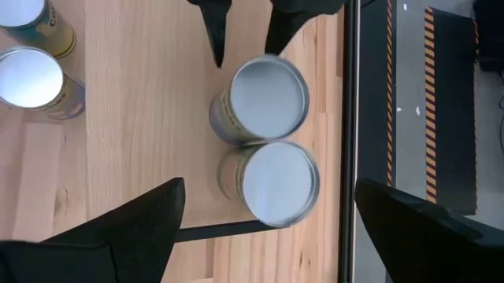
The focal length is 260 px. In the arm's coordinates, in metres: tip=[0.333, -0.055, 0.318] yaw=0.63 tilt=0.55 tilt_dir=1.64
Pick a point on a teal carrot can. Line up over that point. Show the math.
Teal carrot can: pixel (34, 23)
Where the gripper would land: (208, 175)
Offset right in the image ≈ -0.188 m
Offset up in the image ≈ 0.165 m
Image right, in the arm's axes = (cos(yaw), sin(yaw)) = (cos(0.63), sin(0.63)) = (0.808, 0.589)
Image up, in the arm's axes = (-sin(yaw), cos(yaw)) = (-0.589, 0.808)
Move = offset right × image right + offset up × image up = -0.188 × (0.808, 0.589) + 0.165 × (-0.589, 0.808) = (-0.249, 0.023) m
Goal = tip + move = (0.333, -0.055) + (-0.249, 0.023) = (0.084, -0.032) m
Length of the move = √((-0.249)² + 0.023²) = 0.250 m
Lined up before the move (within 0.02 m)? 0.250 ≥ 0.02, so no
